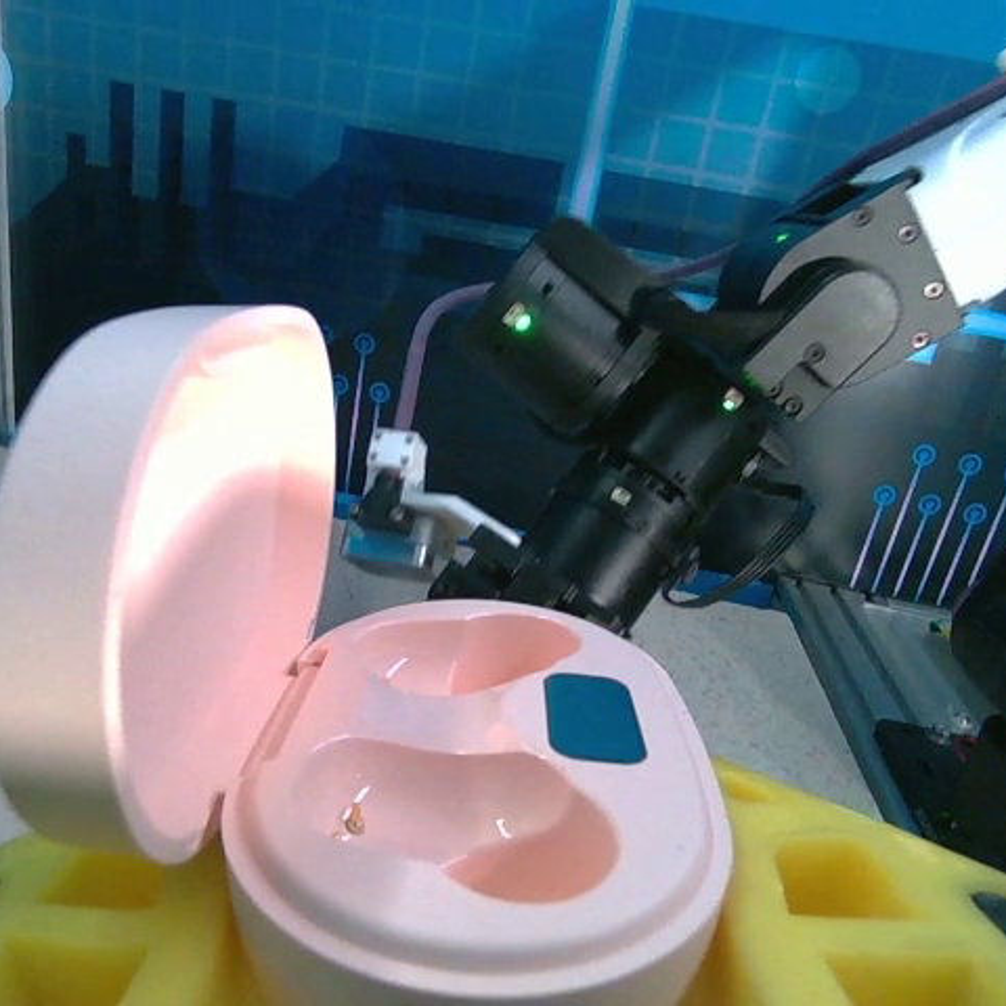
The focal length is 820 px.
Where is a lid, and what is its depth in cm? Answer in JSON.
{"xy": [162, 518], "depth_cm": 6.3}
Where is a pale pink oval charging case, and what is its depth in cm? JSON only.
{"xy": [460, 797], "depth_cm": 6.2}
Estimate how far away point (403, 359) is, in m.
0.689
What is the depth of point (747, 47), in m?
0.575
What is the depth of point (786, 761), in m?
0.451
